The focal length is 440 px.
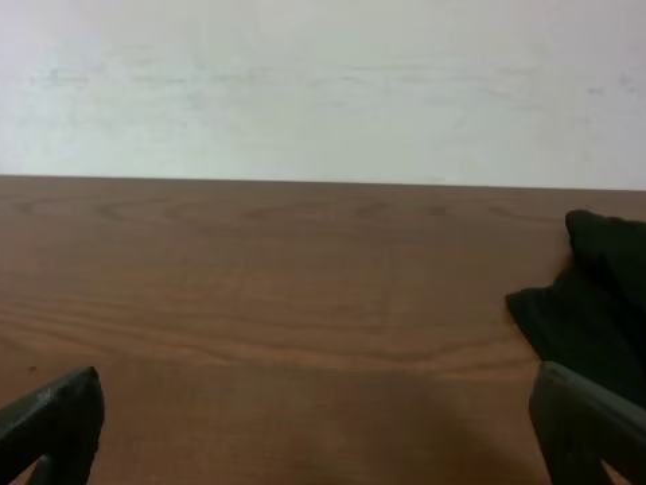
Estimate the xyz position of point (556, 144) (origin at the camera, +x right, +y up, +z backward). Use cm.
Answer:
(30.1, 12.6, -56.8)

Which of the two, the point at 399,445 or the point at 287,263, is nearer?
the point at 399,445

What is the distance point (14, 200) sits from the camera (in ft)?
1.870

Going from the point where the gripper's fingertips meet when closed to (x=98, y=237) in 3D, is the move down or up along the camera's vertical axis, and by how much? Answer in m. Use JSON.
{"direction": "up", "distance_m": 0.040}

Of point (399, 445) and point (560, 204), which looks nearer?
point (399, 445)

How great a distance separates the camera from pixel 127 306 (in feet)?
1.251

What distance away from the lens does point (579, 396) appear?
0.080 meters

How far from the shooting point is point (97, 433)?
0.094 metres

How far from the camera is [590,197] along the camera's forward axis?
0.570 m

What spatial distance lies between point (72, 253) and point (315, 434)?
1.103ft

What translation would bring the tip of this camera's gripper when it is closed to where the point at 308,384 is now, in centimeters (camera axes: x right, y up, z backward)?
(-0.8, -6.6, -21.4)

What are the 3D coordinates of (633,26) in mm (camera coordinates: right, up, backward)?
(352, 245, -498)

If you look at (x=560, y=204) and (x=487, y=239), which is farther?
(x=560, y=204)

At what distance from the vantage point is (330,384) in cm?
30.9

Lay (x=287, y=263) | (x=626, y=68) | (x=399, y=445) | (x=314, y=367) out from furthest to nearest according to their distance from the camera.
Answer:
(x=626, y=68) → (x=287, y=263) → (x=314, y=367) → (x=399, y=445)

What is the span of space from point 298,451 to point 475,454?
10.7 cm

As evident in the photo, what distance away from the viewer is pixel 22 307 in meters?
0.379

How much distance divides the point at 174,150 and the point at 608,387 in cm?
55.3

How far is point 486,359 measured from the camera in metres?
0.332

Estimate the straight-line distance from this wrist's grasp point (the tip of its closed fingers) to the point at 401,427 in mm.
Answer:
209

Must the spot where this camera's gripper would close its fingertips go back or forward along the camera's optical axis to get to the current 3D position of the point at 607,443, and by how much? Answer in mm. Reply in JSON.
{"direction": "back", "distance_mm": 22}

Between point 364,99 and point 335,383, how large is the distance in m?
0.372

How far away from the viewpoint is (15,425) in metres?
0.068

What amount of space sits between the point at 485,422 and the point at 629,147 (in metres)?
0.466

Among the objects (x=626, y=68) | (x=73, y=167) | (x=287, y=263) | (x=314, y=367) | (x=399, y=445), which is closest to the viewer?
(x=399, y=445)

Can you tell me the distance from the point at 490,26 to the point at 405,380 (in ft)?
1.374

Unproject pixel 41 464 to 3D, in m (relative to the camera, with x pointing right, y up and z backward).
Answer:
(-0.053, -0.042, -0.080)
